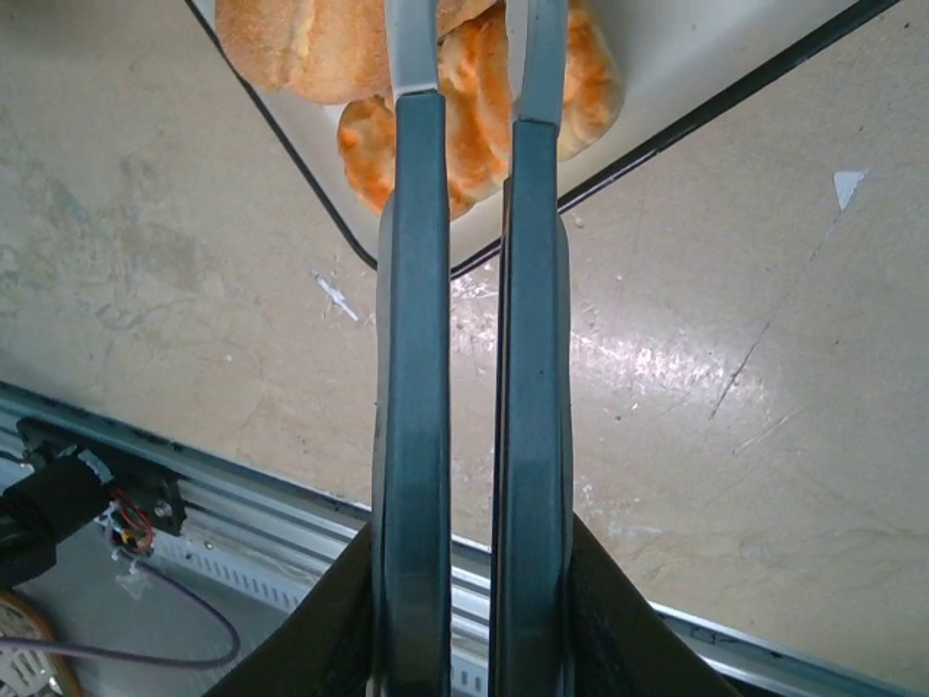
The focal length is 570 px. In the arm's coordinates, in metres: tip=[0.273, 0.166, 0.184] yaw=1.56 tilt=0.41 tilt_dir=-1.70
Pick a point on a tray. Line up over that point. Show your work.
Tray: pixel (691, 57)
Spot straight below the gripper: (473, 539)
Gap right in the image ~ 0.011 m
Gap up in the image ~ 0.077 m
Image right, in the arm's axes = (cos(yaw), sin(yaw)) = (cos(1.56), sin(1.56)) = (0.011, 1.000)
Image up, in the arm's axes = (-sin(yaw), cos(yaw)) = (-1.000, 0.011)
Move = gap right * image right + gap up * image up = 0.011 * (0.011, 1.000) + 0.077 * (-1.000, 0.011) = (-0.077, 0.012) m
Goal = tip + move = (0.273, 0.166) + (-0.077, 0.012) = (0.196, 0.178) m
Distance to move = sqrt((-0.077)**2 + 0.012**2) = 0.078 m
Lined up to begin with (within 0.02 m)? 0.078 >= 0.02, so no
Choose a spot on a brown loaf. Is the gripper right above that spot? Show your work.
Brown loaf: pixel (321, 50)
Spot straight below the gripper: (473, 539)
Gap right in the image ~ -0.098 m
Gap up in the image ~ 0.081 m
Image right, in the arm's axes = (cos(yaw), sin(yaw)) = (cos(1.56), sin(1.56)) = (0.011, 1.000)
Image up, in the arm's axes = (-sin(yaw), cos(yaw)) = (-1.000, 0.011)
Move = gap right * image right + gap up * image up = -0.098 * (0.011, 1.000) + 0.081 * (-1.000, 0.011) = (-0.082, -0.097) m
Goal = tip + move = (0.273, 0.166) + (-0.082, -0.097) = (0.191, 0.069) m
Distance to move = sqrt((-0.082)**2 + (-0.097)**2) = 0.127 m
Lined up (within 0.02 m)? 0.127 >= 0.02, so no
